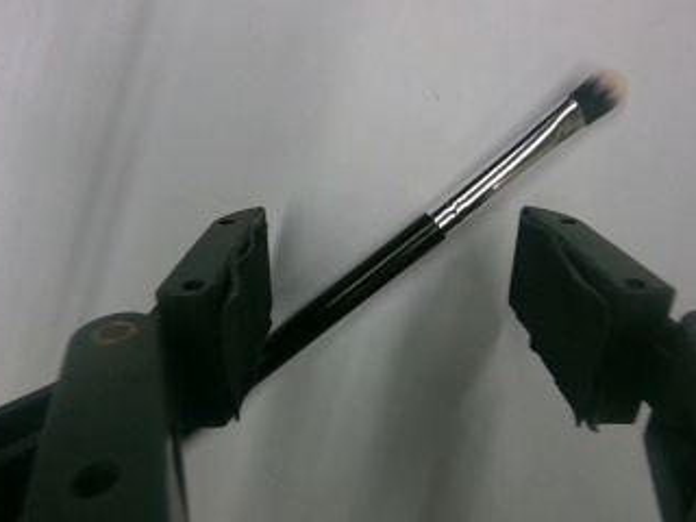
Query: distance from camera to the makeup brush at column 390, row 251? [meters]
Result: 0.108 meters
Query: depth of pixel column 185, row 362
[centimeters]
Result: 7.3 centimeters
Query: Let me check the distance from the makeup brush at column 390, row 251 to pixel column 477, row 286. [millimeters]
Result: 22 millimeters
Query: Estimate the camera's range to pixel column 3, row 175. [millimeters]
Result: 108 millimeters
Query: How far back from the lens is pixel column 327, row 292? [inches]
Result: 4.3 inches
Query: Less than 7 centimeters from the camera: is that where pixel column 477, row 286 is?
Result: no
